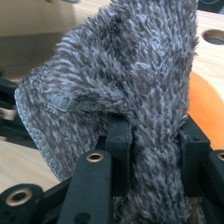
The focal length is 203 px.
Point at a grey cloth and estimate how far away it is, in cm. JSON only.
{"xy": [139, 70], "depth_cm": 8.6}
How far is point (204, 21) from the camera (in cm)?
38.8
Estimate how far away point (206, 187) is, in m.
0.07
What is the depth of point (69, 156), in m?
0.10
